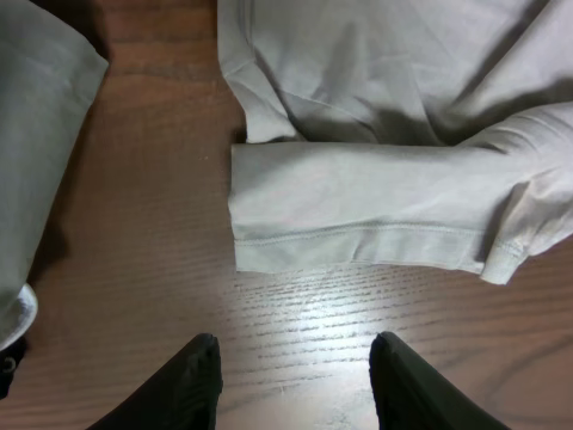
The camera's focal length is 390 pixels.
[request] please estimate depth for pixel (x=473, y=345)
I need it in centimetres. Leave out the unit.
[reply] 23.8
[request] How much is the distance from pixel (x=396, y=48) to pixel (x=420, y=337) (centimetres)? Leave out the unit.
[reply] 16.7
[request] Depth of pixel (x=143, y=116) from the viewer (centimetres)? Leave out the unit.
[reply] 19.7
[request] Which of pixel (x=270, y=341) and pixel (x=478, y=139) is at the front, depth-wise?
[reply] pixel (x=478, y=139)
